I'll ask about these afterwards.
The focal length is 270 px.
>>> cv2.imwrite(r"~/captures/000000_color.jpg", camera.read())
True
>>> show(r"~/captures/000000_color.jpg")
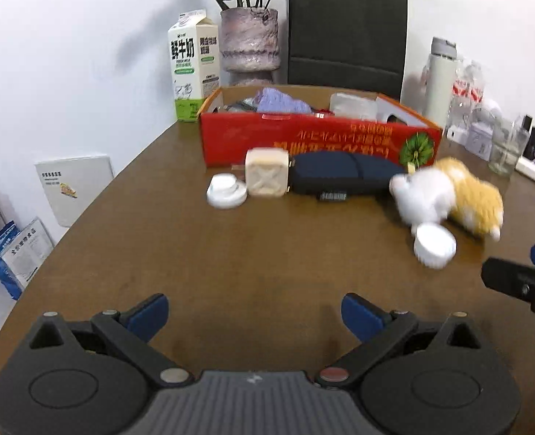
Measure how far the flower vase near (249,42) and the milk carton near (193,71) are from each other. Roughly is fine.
14cm
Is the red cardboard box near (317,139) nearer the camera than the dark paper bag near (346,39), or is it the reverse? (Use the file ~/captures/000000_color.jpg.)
the red cardboard box
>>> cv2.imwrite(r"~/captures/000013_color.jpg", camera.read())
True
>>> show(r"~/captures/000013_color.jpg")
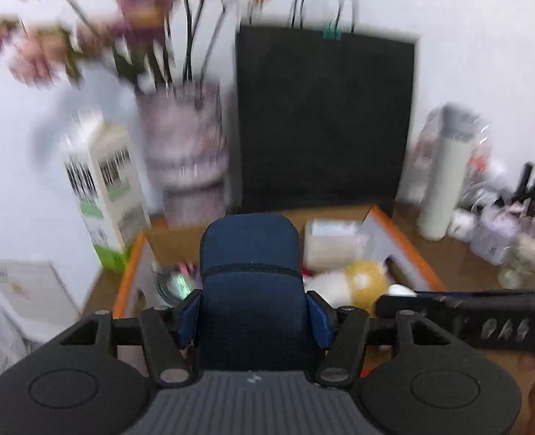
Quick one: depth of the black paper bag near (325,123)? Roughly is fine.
35cm
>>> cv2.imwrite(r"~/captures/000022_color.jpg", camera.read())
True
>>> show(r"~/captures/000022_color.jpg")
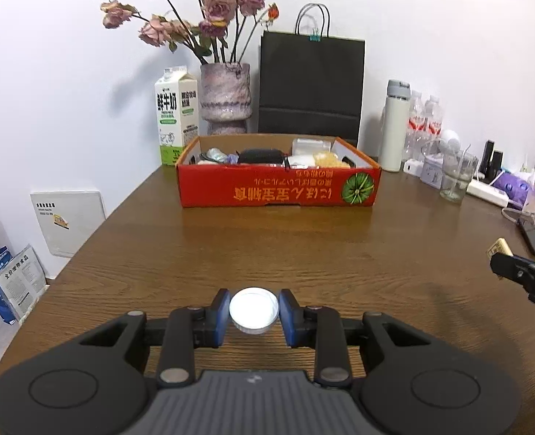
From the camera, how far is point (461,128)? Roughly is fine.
71cm
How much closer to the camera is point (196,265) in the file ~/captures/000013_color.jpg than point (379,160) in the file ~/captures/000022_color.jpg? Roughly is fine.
31cm
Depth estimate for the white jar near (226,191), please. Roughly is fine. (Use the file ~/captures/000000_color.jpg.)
26cm
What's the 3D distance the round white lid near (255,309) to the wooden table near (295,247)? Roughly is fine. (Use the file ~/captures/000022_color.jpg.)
22cm
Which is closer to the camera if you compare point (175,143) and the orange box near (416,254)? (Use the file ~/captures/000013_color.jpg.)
the orange box near (416,254)
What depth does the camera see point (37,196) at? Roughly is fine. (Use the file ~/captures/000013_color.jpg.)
49cm
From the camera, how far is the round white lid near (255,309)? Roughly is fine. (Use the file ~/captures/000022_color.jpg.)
13cm
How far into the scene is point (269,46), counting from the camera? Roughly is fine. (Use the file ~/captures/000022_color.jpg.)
56cm
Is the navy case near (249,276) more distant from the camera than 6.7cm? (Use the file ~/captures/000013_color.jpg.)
yes
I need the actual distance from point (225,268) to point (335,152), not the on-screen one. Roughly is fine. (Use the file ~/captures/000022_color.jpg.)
41cm
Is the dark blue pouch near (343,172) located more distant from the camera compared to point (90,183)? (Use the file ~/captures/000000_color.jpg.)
no
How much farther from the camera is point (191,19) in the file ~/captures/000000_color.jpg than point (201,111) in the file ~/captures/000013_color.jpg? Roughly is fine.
7cm
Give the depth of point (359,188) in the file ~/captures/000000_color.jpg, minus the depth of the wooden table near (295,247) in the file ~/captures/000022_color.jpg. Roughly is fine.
-6cm
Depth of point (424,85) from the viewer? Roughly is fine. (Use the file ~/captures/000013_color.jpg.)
42cm
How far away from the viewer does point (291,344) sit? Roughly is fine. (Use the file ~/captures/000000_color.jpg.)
15cm
